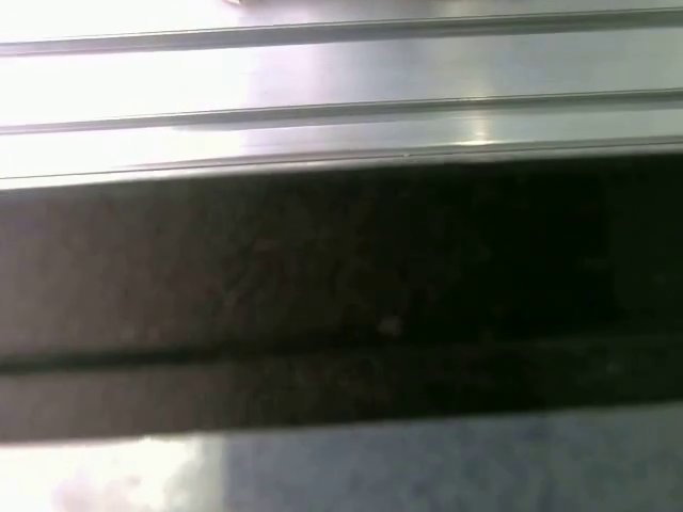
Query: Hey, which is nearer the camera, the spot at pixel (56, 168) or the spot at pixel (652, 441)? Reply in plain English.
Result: the spot at pixel (652, 441)
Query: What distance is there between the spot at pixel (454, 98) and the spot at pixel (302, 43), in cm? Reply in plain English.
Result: It comes to 7.6 cm.
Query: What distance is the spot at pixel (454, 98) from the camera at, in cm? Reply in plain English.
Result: It's 19.9 cm away.
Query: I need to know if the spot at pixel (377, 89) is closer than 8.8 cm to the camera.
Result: No
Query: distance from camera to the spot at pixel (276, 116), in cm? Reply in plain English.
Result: Roughly 19.9 cm.
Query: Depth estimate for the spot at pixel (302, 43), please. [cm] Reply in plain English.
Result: Depth: 19.9 cm.
